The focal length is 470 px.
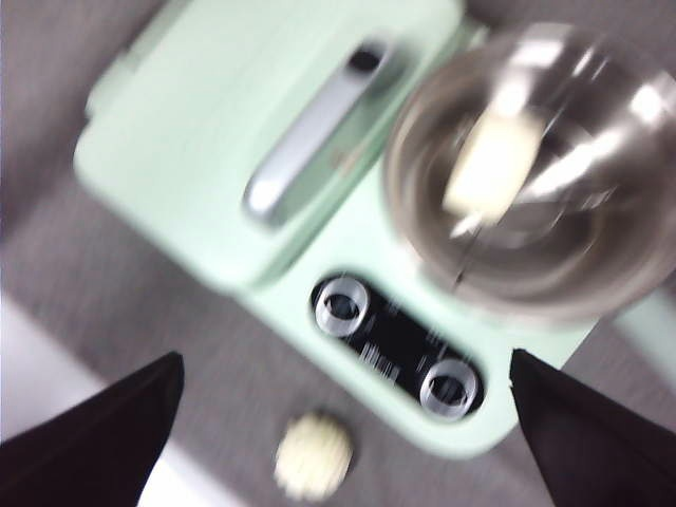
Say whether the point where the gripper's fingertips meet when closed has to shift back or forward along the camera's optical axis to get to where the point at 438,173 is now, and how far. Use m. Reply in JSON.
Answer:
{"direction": "forward", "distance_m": 0.140}

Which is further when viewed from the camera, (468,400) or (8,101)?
(8,101)

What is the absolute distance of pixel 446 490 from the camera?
0.363m

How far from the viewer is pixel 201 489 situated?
1.259 feet

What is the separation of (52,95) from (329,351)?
339 millimetres

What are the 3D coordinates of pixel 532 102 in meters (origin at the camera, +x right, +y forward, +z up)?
(0.098, 0.253, 0.079)

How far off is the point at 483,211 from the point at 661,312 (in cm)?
19.4

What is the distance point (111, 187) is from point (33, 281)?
0.162m

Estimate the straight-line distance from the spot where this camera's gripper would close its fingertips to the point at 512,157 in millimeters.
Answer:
166

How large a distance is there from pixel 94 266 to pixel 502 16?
1.302 feet

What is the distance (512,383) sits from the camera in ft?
0.403

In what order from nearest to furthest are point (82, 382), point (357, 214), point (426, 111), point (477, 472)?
point (426, 111) → point (357, 214) → point (477, 472) → point (82, 382)

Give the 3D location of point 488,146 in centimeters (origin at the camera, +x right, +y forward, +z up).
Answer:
(7.3, 24.5, 5.4)

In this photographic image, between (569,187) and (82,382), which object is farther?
(82,382)

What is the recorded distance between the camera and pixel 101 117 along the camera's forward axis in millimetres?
320

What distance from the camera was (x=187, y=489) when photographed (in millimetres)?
385

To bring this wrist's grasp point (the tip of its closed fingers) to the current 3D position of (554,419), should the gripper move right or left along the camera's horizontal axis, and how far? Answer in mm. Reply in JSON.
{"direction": "right", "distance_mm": 42}

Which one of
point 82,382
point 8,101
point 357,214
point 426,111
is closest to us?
point 426,111

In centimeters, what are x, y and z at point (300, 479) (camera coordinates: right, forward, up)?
(-3.3, 34.7, -16.5)

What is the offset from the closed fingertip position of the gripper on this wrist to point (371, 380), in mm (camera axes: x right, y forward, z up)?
(16, 196, -57)

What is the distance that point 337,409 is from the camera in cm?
37.7

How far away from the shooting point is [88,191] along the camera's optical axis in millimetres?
413

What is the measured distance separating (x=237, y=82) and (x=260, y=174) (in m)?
0.082

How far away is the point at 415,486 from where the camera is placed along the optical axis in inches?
14.42

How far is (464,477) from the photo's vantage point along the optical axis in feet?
1.187

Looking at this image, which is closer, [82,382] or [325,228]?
[325,228]

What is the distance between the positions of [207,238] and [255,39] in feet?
0.434
